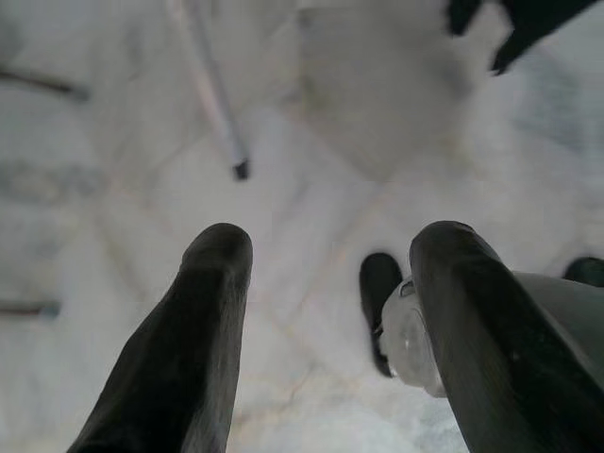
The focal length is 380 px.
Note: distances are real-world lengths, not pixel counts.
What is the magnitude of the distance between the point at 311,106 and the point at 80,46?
1.823 ft

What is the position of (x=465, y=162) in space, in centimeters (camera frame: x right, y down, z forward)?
(24.5, -9.7, 57.0)

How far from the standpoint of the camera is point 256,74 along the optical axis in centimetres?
61.1

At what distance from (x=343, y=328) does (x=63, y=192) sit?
0.548 m

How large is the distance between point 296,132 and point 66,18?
0.630 meters

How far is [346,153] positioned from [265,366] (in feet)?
1.196

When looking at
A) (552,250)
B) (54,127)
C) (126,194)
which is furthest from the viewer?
(54,127)

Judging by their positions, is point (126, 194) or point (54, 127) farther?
point (54, 127)

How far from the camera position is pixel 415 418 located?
22.59 inches

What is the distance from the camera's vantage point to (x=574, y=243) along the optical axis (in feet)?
1.782

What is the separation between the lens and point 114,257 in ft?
2.073

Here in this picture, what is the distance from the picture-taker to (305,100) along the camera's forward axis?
600 mm

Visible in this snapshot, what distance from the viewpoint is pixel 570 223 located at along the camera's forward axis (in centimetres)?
54.4

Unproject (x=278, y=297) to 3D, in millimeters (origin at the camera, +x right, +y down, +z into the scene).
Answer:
(-40, 114, 605)

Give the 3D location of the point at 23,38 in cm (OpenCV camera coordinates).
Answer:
(-62.5, -41.8, 82.6)

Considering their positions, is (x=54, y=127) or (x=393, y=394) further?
(x=54, y=127)

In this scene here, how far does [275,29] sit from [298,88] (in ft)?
0.351

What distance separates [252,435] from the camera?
60.8 centimetres

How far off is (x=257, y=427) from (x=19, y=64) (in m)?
0.900

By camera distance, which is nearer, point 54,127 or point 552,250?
point 552,250

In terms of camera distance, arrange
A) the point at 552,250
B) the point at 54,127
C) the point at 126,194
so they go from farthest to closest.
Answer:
the point at 54,127 > the point at 126,194 > the point at 552,250

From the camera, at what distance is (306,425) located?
0.596 metres

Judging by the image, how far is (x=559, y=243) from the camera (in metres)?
0.547
